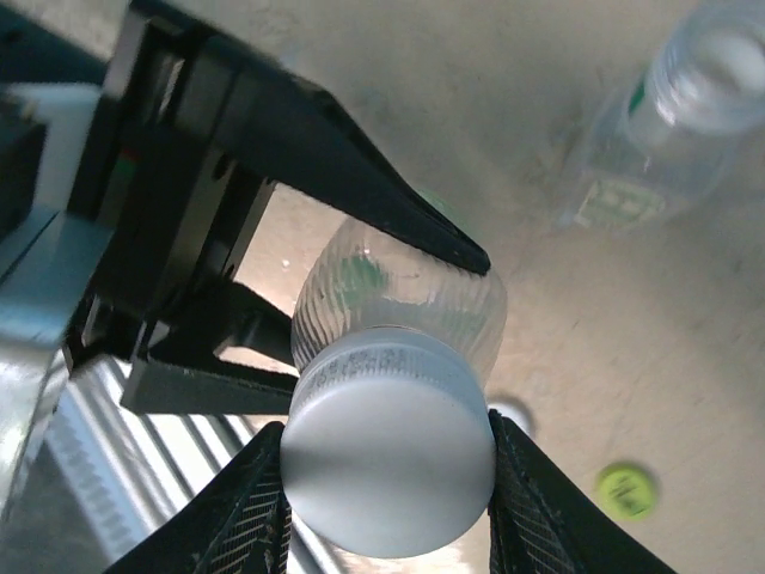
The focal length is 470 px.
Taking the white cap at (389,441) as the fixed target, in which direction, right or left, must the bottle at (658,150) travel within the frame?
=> Left.
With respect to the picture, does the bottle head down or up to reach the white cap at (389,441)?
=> Down.
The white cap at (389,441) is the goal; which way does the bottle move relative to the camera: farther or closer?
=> Closer.
